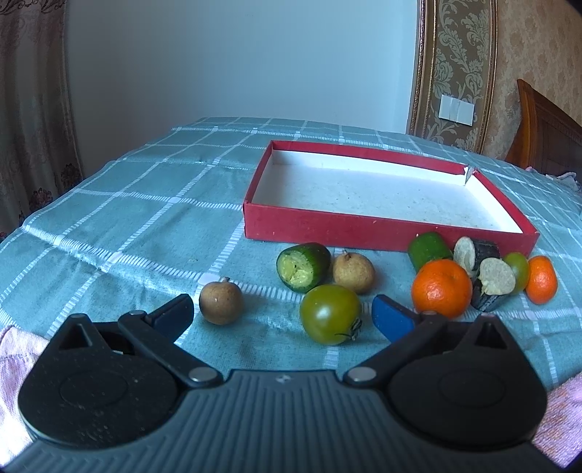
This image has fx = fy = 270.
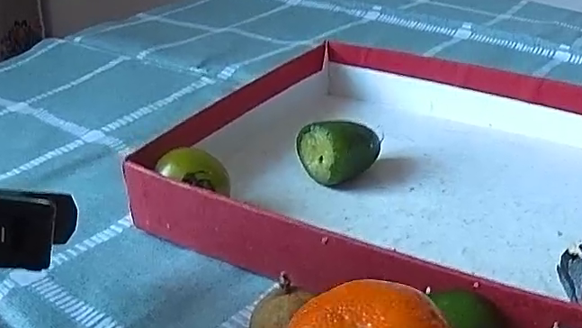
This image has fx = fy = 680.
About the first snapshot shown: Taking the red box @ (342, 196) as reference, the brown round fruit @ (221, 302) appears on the left side in the photo.
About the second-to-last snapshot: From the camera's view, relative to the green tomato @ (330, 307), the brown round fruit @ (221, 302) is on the left.
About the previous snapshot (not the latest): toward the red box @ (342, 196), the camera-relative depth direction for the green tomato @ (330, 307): farther
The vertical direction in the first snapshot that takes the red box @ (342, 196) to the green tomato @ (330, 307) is down.
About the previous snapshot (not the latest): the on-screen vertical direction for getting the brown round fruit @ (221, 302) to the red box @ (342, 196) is up
